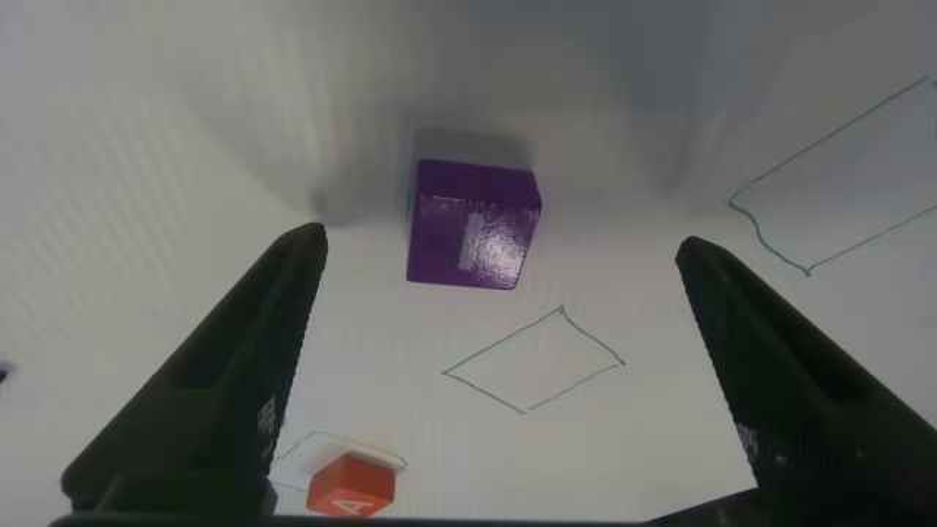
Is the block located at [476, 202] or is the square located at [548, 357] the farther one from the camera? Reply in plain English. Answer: That's the square.
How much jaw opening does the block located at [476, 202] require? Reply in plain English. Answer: Maybe 0.029 m.
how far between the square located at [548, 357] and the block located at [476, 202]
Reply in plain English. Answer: I'd say 0.087 m.
